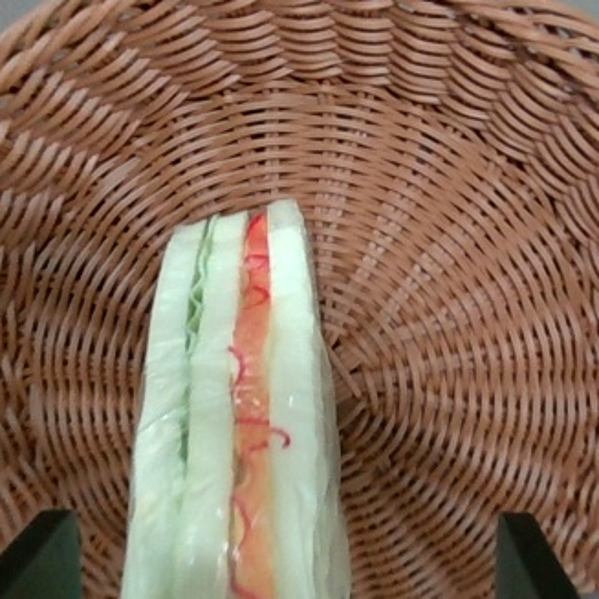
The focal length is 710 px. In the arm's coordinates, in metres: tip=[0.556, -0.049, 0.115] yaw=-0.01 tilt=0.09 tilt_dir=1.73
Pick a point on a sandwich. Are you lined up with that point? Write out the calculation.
Sandwich: at (235, 431)
Spot straight below the gripper: (297, 501)
Offset right in the image ≈ -0.017 m
Offset up in the image ≈ 0.014 m
Image right, in the arm's axes = (cos(yaw), sin(yaw)) = (cos(-0.01), sin(-0.01)) = (1.000, -0.010)
Image up, in the arm's axes = (-sin(yaw), cos(yaw)) = (0.010, 1.000)
Move = offset right · image right + offset up · image up = -0.017 · (1.000, -0.010) + 0.014 · (0.010, 1.000) = (-0.017, 0.014) m
Goal = tip + move = (0.556, -0.049) + (-0.017, 0.014) = (0.539, -0.035) m
Distance to move = √((-0.017)² + 0.014²) = 0.022 m
Lined up (within 0.02 m)? 0.022 ≥ 0.02, so no
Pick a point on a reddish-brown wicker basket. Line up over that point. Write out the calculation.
Reddish-brown wicker basket: at (524, 215)
Spot straight below the gripper: (297, 501)
Offset right in the image ≈ 0.075 m
Offset up in the image ≈ 0.073 m
Image right, in the arm's axes = (cos(yaw), sin(yaw)) = (cos(-0.01), sin(-0.01)) = (1.000, -0.010)
Image up, in the arm's axes = (-sin(yaw), cos(yaw)) = (0.010, 1.000)
Move = offset right · image right + offset up · image up = 0.075 · (1.000, -0.010) + 0.073 · (0.010, 1.000) = (0.076, 0.072) m
Goal = tip + move = (0.556, -0.049) + (0.076, 0.072) = (0.632, 0.023) m
Distance to move = √(0.076² + 0.072²) = 0.105 m
Lined up to begin with (within 0.02 m)? 0.105 ≥ 0.02, so no
